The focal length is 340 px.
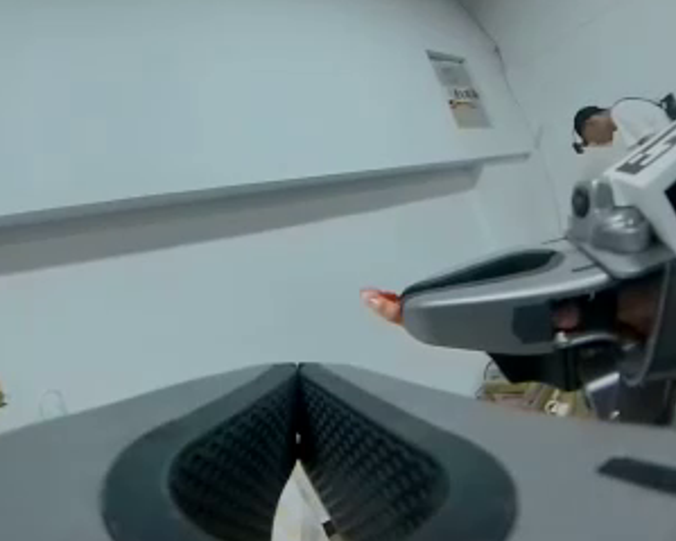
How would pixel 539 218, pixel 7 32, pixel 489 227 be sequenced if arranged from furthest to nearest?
pixel 539 218 → pixel 489 227 → pixel 7 32

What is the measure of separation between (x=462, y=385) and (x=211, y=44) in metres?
2.050

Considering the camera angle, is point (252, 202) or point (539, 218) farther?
point (539, 218)

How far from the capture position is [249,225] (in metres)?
1.288

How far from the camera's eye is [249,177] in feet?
3.807

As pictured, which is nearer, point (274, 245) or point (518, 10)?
point (274, 245)

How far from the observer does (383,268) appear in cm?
161.3

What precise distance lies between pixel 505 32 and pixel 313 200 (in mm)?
2602

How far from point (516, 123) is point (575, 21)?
0.985 m

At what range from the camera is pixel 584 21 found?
1.964 m

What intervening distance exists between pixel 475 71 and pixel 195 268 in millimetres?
2498

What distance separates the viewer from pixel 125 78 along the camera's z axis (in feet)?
3.076

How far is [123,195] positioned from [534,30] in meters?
3.258

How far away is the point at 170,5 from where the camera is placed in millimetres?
1046

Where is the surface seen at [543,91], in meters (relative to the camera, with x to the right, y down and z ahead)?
(1.781, -1.396, 2.425)

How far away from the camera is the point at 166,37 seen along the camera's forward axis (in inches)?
40.47

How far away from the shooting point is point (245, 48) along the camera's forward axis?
1.222 metres

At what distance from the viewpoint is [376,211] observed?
1.643 m

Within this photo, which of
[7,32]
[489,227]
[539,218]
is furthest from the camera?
[539,218]

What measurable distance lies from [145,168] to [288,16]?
1.101 m

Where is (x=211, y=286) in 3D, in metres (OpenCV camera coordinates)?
(-0.450, 0.068, 1.187)

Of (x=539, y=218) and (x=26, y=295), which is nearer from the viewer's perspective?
(x=26, y=295)

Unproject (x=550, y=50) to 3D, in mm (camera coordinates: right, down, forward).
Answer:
(1837, -1695, 2255)
